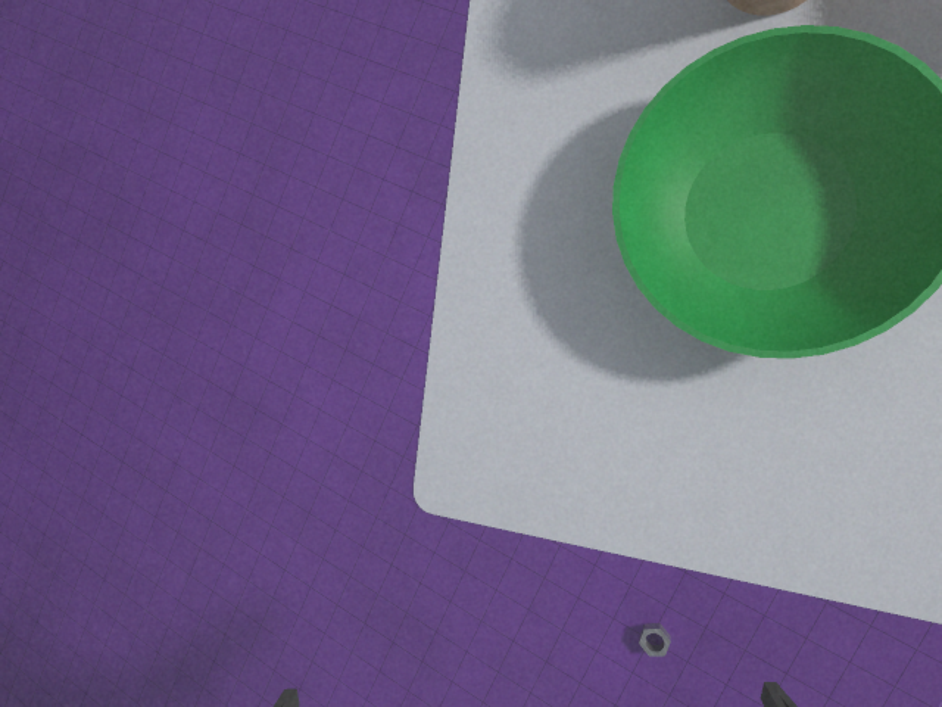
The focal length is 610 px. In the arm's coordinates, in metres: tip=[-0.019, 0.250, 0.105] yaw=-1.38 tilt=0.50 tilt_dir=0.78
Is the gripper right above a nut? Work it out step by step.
Nut: pixel (649, 647)
Where the gripper would land: (602, 501)
Gap right in the image ≈ 0.022 m
Gap up in the image ≈ -0.068 m
Image right, in the arm's axes = (cos(yaw), sin(yaw)) = (cos(-1.38), sin(-1.38)) = (0.190, -0.982)
Image up, in the arm's axes = (-sin(yaw), cos(yaw)) = (0.982, 0.190)
Move = gap right × image right + gap up × image up = 0.022 × (0.190, -0.982) + (-0.068) × (0.982, 0.190) = (-0.063, -0.035) m
Target = tip + move = (-0.019, 0.250) + (-0.063, -0.035) = (-0.082, 0.215) m
Length of the move = √((-0.063)² + (-0.035)²) = 0.072 m
Lined up (within 0.02 m)? 0.072 ≥ 0.02, so no
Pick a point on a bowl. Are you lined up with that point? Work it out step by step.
Bowl: pixel (786, 192)
Where the gripper would land: (602, 501)
Gap right in the image ≈ 0.085 m
Gap up in the image ≈ 0.146 m
Image right, in the arm's axes = (cos(yaw), sin(yaw)) = (cos(-1.38), sin(-1.38)) = (0.190, -0.982)
Image up, in the arm's axes = (-sin(yaw), cos(yaw)) = (0.982, 0.190)
Move = gap right × image right + gap up × image up = 0.085 × (0.190, -0.982) + 0.146 × (0.982, 0.190) = (0.160, -0.056) m
Target = tip + move = (-0.019, 0.250) + (0.160, -0.056) = (0.141, 0.194) m
Length of the move = √(0.160² + (-0.056)²) = 0.170 m
Lined up (within 0.02 m)? 0.170 ≥ 0.02, so no
